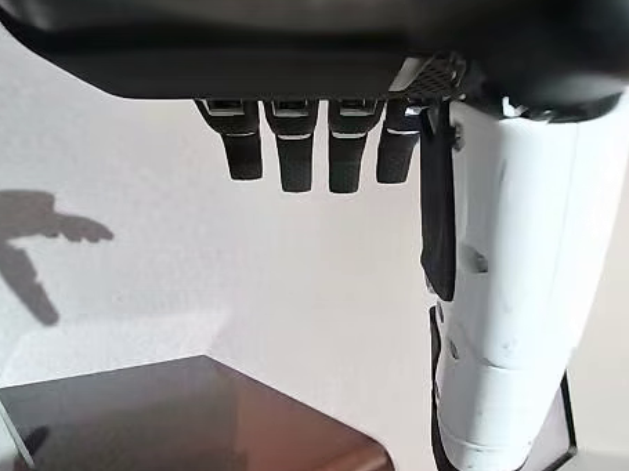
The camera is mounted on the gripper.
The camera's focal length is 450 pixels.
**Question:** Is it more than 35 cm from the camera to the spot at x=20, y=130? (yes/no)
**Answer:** yes

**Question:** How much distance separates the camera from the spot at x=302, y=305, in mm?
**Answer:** Somewhere near 820 mm.

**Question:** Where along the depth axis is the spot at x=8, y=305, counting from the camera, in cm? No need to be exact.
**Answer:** 52 cm or so.

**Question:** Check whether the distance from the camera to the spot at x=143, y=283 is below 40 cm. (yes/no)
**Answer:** no

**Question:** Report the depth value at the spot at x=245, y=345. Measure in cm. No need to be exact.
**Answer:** It's about 73 cm away.

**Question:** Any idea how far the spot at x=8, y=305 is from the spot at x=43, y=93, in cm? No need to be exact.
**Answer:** It's about 26 cm.

